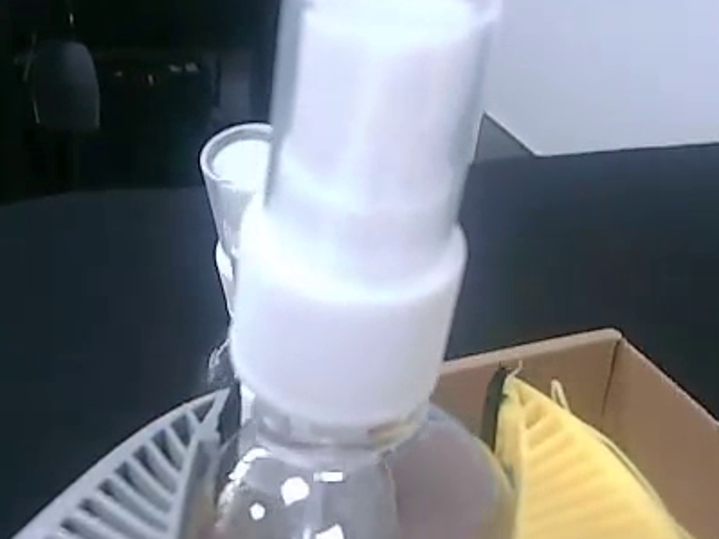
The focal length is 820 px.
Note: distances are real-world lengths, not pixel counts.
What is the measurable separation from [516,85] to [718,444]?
4.182 ft

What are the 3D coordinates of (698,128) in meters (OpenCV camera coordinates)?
(0.426, -0.177, 1.032)

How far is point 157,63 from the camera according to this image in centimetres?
179.2

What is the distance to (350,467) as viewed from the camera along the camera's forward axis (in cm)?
10.0

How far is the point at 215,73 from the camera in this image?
1.861 metres

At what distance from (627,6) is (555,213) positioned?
0.801m

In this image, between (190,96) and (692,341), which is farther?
(190,96)

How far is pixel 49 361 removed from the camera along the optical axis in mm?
319

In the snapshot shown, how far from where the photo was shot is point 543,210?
0.454 meters

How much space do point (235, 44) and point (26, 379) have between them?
1619mm

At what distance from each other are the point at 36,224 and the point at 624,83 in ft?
3.145

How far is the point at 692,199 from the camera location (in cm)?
47.8

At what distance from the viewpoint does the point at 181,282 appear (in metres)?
0.370

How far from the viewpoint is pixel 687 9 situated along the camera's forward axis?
1.026 metres

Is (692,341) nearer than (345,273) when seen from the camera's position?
No

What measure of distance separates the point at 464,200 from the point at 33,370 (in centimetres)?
24.5

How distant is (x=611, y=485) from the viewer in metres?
0.102

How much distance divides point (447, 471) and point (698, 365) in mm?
275

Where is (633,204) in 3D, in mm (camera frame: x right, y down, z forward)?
(156, -37, 468)

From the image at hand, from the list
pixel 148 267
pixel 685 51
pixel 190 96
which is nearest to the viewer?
pixel 148 267

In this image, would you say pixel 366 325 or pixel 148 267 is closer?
pixel 366 325

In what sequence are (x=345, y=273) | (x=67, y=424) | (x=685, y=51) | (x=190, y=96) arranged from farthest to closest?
(x=190, y=96), (x=685, y=51), (x=67, y=424), (x=345, y=273)

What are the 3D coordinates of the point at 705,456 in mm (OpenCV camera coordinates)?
(104, 56, 248)
